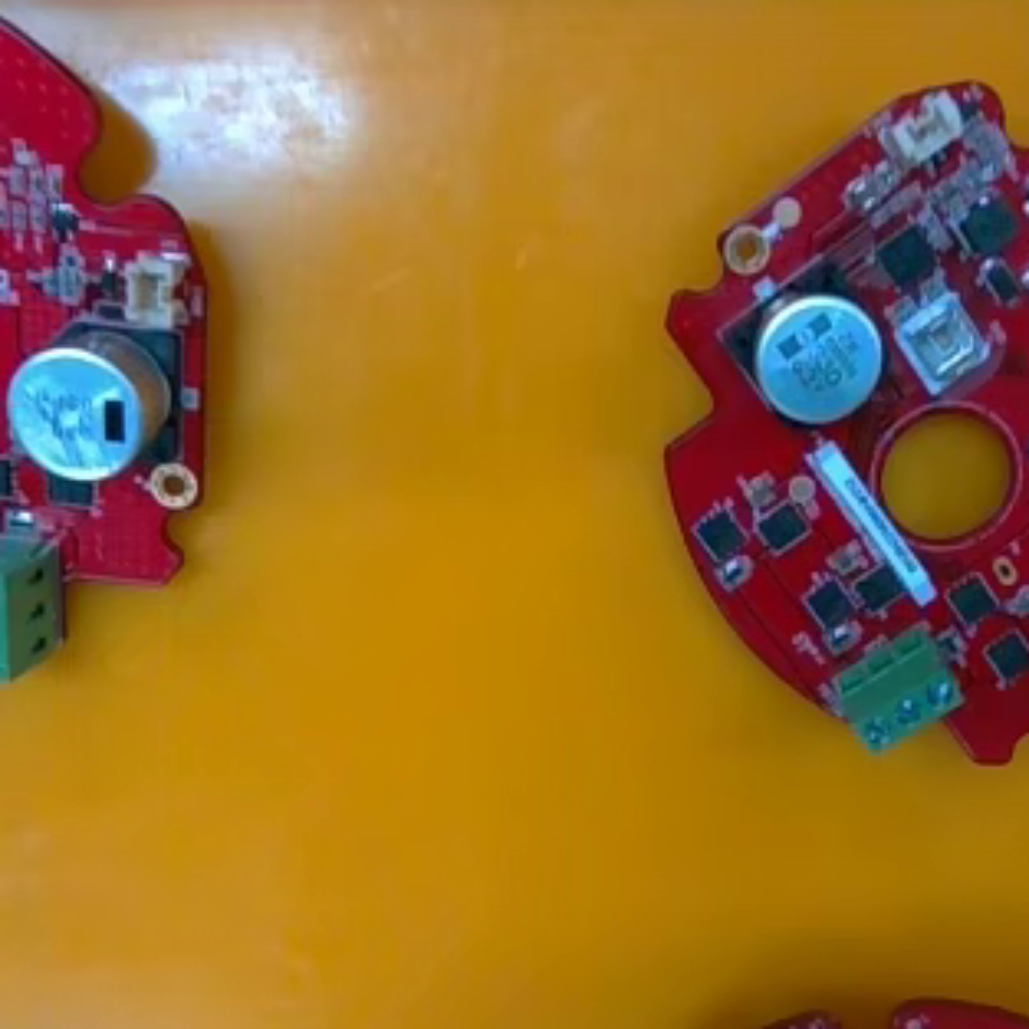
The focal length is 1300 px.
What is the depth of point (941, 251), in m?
0.17
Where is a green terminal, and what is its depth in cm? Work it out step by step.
Position in the image: (8, 603)
Edges: (8, 534), (8, 682)
Apparent size = 682 - 534 = 148 px
Actual size ~ 2.0 cm
Distance = focal length * actual size / apparent size = 1300 * 2.0 / 148 = 17.6 cm
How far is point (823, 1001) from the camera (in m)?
0.21
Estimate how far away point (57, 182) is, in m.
0.16
